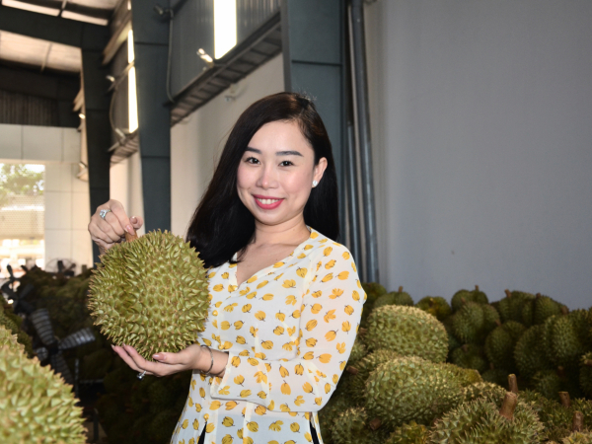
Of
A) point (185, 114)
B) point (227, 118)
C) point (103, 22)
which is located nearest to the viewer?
point (227, 118)

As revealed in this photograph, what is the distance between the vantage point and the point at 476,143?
4.52 m

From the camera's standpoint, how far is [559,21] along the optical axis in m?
3.78

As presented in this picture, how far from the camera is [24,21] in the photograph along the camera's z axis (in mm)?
13716

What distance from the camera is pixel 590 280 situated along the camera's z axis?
3575mm

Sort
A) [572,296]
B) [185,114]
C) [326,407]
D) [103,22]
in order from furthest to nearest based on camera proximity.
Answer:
1. [103,22]
2. [185,114]
3. [572,296]
4. [326,407]

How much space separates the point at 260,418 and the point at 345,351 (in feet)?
1.03

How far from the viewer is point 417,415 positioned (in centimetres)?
180

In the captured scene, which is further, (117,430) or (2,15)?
(2,15)

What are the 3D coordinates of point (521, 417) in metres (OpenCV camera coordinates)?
(0.58, 0.51, 1.45)

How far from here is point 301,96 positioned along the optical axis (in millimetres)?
1704

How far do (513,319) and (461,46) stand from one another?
2.67 m

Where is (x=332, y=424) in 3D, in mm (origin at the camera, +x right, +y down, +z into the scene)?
(135, 763, 2085)

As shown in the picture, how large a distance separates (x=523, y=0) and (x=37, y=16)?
43.8 feet

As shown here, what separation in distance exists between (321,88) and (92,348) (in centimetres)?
354

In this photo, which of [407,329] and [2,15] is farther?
[2,15]

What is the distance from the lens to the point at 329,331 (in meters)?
1.42

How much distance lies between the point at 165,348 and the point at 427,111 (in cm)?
424

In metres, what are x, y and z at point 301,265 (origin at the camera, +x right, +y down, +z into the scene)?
(0.02, 0.12, 1.57)

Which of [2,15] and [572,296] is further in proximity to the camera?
[2,15]

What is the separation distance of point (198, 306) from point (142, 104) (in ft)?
33.4

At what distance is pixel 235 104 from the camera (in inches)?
375

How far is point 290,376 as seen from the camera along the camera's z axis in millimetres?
1381
